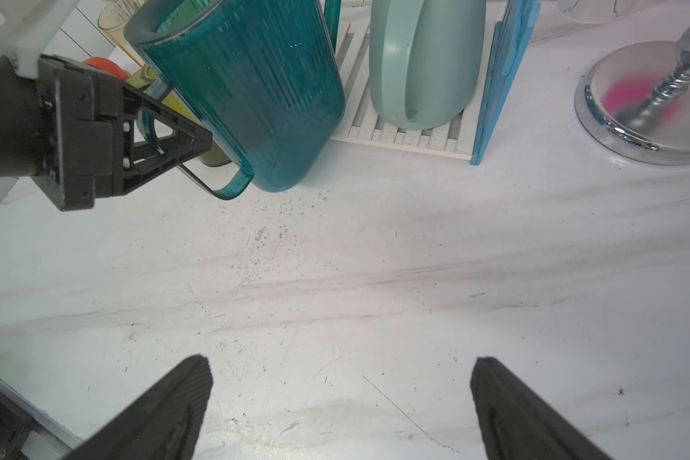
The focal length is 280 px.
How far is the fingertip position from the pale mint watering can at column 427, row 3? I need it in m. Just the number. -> 0.260
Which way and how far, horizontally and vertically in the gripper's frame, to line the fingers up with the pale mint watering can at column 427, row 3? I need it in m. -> 0.066 right; 0.132 up
